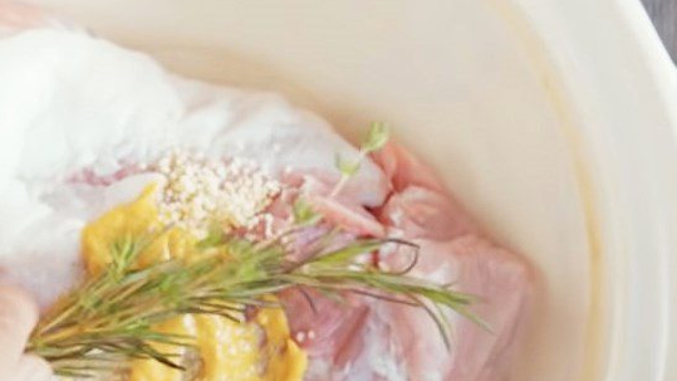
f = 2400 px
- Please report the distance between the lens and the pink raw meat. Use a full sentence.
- The distance between the lens and the pink raw meat is 75.4 cm.
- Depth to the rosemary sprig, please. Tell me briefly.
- The scene depth at the rosemary sprig is 71.6 cm.
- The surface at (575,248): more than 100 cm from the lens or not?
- No.
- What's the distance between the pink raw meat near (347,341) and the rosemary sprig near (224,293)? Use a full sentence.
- The 3D distance between the pink raw meat near (347,341) and the rosemary sprig near (224,293) comes to 5.7 cm.
